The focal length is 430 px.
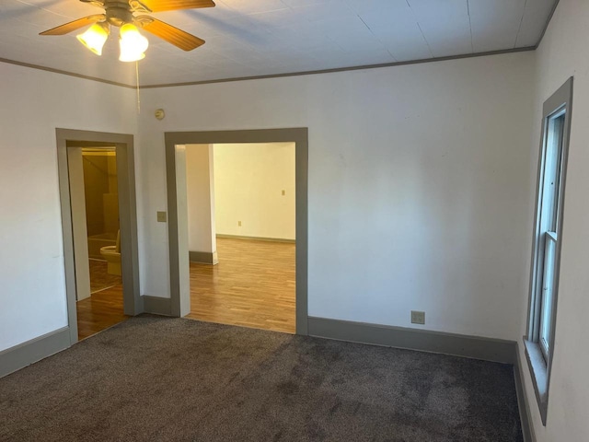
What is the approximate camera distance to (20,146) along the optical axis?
340 centimetres

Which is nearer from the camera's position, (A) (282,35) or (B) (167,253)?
(A) (282,35)

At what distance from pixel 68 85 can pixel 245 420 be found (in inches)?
124

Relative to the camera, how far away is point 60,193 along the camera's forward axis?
373 centimetres

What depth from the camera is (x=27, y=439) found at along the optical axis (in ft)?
8.50

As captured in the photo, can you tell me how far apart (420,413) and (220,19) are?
2.71m

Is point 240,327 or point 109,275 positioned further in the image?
point 109,275

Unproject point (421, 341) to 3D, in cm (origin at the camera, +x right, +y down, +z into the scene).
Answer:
(109, 103, 371)

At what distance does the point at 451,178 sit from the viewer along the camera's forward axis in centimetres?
347

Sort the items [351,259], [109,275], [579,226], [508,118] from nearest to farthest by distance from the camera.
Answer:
[579,226] → [508,118] → [351,259] → [109,275]

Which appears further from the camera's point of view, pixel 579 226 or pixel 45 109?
pixel 45 109

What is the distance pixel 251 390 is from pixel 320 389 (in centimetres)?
50

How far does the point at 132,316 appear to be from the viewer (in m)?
4.67

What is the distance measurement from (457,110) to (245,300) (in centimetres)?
319

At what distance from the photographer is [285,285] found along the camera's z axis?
583cm

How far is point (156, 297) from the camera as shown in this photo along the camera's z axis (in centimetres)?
472

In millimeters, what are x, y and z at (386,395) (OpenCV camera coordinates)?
(647, 1220, 3035)

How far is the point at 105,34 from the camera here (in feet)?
6.68

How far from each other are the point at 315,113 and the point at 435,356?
7.60ft

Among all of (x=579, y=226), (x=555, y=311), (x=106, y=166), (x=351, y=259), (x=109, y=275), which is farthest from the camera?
(x=106, y=166)

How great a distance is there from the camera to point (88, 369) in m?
3.46

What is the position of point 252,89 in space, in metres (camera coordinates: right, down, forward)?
(-0.39, -1.23, 4.06)

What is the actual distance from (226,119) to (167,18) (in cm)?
177
